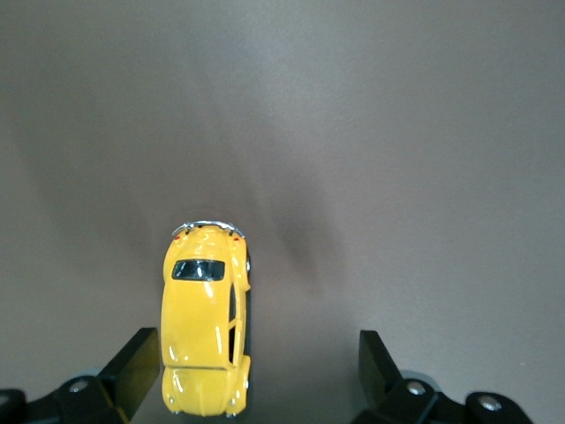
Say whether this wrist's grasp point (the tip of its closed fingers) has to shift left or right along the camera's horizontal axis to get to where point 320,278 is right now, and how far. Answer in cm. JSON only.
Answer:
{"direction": "right", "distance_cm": 3.2}

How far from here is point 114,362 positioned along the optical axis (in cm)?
12.0

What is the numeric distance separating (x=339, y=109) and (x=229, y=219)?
0.091 m

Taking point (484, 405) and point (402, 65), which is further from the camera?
point (402, 65)

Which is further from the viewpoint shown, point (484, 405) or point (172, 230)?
point (172, 230)

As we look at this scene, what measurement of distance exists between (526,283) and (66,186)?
0.920 ft

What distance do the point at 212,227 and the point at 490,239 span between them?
0.161 metres

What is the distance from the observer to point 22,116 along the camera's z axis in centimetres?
20.4

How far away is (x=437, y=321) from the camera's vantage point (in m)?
0.202

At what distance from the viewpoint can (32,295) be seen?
20.7 centimetres

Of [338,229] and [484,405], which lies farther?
[338,229]

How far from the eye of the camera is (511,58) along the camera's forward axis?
19.6 centimetres

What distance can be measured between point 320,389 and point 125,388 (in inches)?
4.89

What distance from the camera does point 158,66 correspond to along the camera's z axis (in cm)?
20.1

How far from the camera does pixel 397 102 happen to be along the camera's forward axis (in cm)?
19.8

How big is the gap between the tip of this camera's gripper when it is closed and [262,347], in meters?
0.046

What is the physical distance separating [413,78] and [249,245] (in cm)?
13.7

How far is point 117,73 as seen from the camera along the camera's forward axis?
0.661 feet

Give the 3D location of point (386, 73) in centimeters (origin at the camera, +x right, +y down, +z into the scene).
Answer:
(5.9, -8.1, 19.8)

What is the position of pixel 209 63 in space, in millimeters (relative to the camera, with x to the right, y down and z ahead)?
(-44, -88, 200)

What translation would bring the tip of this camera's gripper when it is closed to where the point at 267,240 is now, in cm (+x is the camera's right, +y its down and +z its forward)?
(0.1, -4.4, 3.9)

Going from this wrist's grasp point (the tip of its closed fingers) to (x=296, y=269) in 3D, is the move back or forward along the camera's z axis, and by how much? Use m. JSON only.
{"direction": "forward", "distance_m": 0.039}

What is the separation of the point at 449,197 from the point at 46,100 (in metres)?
0.247

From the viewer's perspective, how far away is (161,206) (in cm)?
20.3

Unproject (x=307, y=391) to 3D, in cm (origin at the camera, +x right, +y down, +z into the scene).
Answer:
(1.4, 10.8, 20.5)
